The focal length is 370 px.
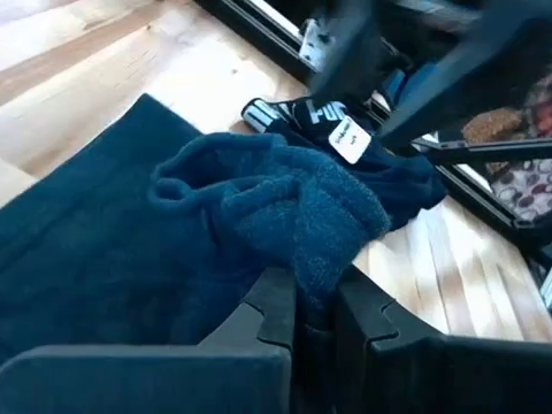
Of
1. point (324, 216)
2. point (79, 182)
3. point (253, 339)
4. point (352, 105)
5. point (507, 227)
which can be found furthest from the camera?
point (507, 227)

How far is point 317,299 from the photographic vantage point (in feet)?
0.269

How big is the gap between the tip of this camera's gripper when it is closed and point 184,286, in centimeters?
9.1

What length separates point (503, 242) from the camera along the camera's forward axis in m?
0.548

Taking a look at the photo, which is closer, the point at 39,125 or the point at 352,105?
the point at 39,125

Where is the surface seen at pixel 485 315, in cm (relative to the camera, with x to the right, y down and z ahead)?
(21.2, 11.0, 37.4)

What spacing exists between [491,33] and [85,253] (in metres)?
0.205

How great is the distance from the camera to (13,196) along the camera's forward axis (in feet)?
0.562

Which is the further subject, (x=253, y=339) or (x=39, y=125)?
(x=39, y=125)

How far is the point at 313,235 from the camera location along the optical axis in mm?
92

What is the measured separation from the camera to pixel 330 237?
0.091m

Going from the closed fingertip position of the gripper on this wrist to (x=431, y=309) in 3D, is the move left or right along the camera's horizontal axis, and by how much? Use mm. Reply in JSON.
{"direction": "right", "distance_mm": 126}

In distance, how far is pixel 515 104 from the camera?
0.608 ft

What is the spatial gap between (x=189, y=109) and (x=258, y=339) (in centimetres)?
26.3

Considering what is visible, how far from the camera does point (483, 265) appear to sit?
0.450 meters

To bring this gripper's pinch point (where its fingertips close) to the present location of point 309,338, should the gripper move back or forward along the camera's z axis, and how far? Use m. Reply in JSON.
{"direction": "back", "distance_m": 0.029}

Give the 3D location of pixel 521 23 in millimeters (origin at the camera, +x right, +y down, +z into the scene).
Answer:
(100, -75, 152)

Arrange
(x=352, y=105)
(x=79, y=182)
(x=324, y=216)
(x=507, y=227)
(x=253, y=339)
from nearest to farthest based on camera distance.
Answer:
1. (x=253, y=339)
2. (x=324, y=216)
3. (x=79, y=182)
4. (x=352, y=105)
5. (x=507, y=227)

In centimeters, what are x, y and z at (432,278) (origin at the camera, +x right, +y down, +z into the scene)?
(15.1, 6.9, 35.8)

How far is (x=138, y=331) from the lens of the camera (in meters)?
0.165

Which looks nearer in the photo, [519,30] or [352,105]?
[519,30]

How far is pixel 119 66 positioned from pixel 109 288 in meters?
0.183

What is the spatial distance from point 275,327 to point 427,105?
5.37 inches

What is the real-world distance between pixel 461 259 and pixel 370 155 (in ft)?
0.567

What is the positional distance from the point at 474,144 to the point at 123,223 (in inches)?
18.27

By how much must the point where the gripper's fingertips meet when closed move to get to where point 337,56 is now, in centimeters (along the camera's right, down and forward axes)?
(2.2, -9.6, 7.8)

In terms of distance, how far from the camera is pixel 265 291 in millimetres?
79
